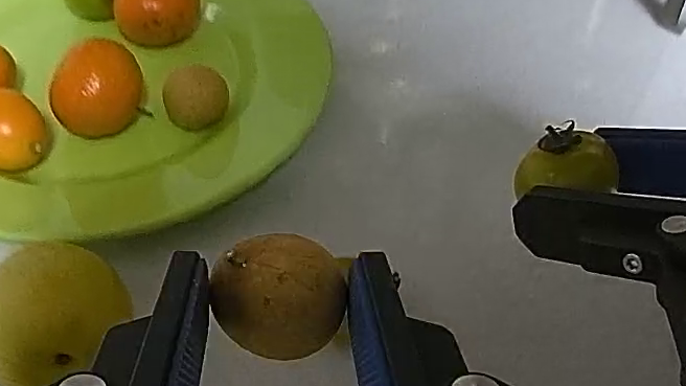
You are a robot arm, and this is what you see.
### Reading the picture as a north-up map, is the round brown-yellow fruit at <277, 294> further south than the small brown fruit at <197, 95>?
yes

### Does the round brown-yellow fruit at <277, 294> miss out on being the less distant of it and the small brown fruit at <197, 95> from the lens?
no

